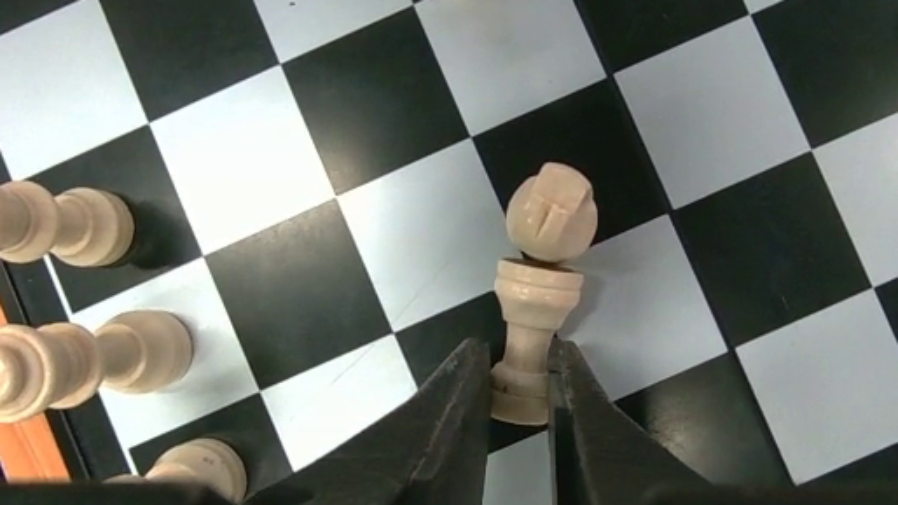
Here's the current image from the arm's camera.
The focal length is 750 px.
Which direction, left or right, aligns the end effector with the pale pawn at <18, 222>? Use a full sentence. Horizontally, the pale pawn at <18, 222> is offset from the gripper to the left.
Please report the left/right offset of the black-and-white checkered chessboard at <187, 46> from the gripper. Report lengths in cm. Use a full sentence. The lateral offset of the black-and-white checkered chessboard at <187, 46> from the gripper fingertips is 7.3 cm left.
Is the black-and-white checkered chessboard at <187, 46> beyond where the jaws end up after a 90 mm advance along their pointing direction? no
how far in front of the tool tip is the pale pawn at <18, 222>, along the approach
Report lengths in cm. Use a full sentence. The approach depth from the fingertips to the pale pawn at <18, 222> is about 0.7 cm.
